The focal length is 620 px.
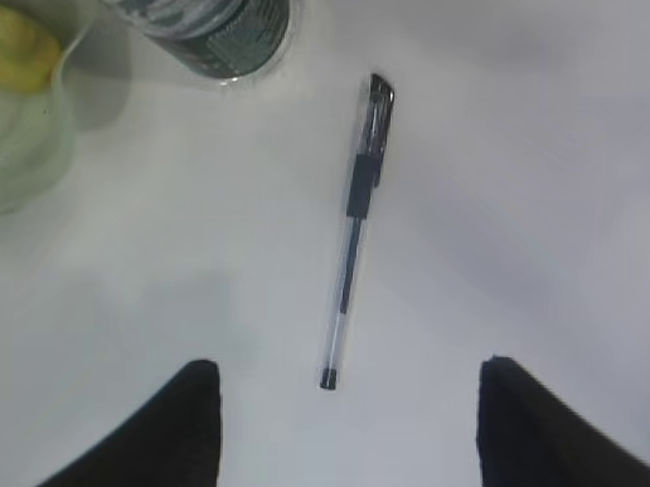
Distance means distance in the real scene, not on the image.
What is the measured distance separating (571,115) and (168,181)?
19.7 cm

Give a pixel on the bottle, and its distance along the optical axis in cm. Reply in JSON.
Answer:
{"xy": [190, 10], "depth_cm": 21.4}

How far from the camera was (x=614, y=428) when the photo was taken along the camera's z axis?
0.284m

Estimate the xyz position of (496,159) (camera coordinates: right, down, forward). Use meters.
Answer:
(0.081, -0.040, 0.291)

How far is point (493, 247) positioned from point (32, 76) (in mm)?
220

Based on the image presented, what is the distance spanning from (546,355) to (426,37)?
0.160 metres

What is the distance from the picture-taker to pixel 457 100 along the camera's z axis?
293 millimetres

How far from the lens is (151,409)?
0.098 meters

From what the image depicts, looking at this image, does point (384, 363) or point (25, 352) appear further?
point (25, 352)

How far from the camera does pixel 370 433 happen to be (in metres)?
0.299

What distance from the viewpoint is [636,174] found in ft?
0.925

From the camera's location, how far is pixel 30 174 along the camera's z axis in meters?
0.322

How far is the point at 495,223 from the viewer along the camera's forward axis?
291mm

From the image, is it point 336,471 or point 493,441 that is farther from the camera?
point 336,471

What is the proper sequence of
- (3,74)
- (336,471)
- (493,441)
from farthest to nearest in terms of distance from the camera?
(336,471)
(3,74)
(493,441)

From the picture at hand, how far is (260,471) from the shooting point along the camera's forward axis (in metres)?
0.307

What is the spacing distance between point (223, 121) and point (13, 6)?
11.6cm

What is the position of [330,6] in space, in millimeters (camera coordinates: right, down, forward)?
(3, -115, 302)
